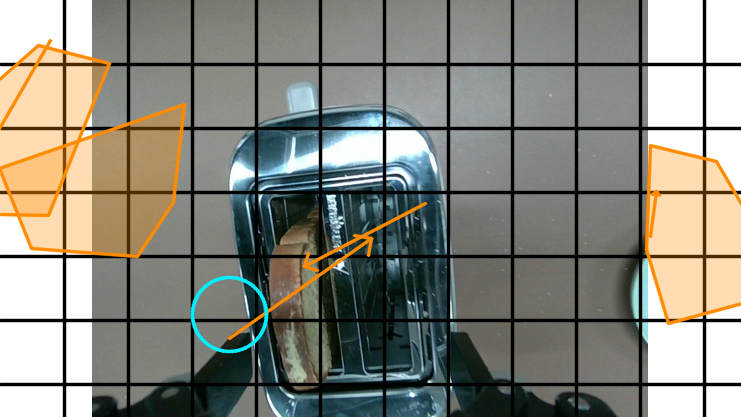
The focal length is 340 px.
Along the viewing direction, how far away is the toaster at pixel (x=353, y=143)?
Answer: 22.4 centimetres
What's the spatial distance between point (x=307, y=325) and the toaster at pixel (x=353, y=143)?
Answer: 11.9 centimetres
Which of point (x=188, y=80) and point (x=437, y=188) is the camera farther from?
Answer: Point (x=188, y=80)
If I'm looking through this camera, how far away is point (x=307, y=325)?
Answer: 20.4 centimetres
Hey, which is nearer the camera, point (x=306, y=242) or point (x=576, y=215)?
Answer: Point (x=306, y=242)
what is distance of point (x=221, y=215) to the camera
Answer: 43.1 centimetres
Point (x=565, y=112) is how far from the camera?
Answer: 38.5 centimetres
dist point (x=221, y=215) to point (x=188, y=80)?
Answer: 17.0 centimetres
